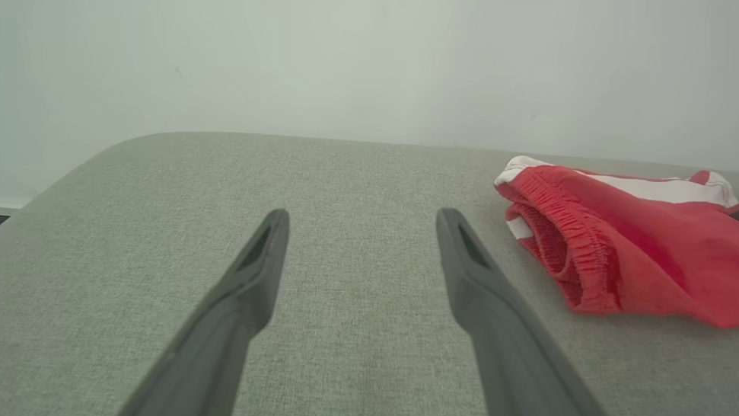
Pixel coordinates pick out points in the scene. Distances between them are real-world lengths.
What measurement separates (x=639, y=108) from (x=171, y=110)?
2.600ft

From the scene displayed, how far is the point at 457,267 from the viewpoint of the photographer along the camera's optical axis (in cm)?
8.9

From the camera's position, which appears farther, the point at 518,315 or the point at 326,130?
the point at 326,130

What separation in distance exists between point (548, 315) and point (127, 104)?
707 millimetres

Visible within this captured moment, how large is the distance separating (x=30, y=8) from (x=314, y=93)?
468 mm

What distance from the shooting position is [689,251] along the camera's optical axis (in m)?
0.23

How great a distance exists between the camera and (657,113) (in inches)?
23.95

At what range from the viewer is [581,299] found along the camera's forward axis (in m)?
0.22

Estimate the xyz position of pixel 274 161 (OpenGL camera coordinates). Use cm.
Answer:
(-10.1, 4.9, -38.5)

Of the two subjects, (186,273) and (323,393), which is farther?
(186,273)

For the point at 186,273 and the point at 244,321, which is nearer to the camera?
the point at 244,321

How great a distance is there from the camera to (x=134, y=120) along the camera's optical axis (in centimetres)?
63.5

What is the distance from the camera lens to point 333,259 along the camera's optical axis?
0.867 feet

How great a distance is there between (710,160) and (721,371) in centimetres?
61.9

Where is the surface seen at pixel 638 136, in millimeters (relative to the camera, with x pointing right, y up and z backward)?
(462, 124, -630)

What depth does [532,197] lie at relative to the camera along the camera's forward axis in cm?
25.5

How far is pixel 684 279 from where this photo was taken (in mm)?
227

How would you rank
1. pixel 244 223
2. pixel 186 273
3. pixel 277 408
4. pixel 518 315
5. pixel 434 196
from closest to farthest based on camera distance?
pixel 518 315
pixel 277 408
pixel 186 273
pixel 244 223
pixel 434 196

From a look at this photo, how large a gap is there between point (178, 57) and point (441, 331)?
592mm

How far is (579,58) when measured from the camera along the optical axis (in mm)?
567

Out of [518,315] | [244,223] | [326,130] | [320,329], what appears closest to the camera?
[518,315]

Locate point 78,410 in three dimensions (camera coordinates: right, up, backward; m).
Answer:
(-0.149, -0.104, -0.176)

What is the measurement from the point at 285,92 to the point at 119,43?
0.28 meters
